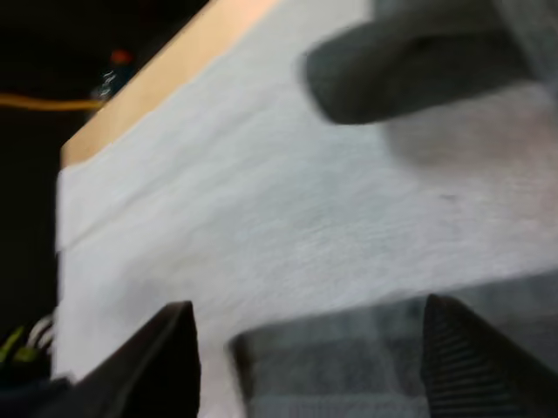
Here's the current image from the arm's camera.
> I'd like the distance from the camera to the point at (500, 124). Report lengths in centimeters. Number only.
25.8
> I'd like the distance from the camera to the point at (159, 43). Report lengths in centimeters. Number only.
109.1
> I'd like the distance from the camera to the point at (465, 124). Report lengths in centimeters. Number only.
27.2
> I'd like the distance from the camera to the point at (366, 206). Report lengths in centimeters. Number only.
30.4
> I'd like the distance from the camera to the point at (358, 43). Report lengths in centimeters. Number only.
25.0
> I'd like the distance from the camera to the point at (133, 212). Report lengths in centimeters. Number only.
54.1
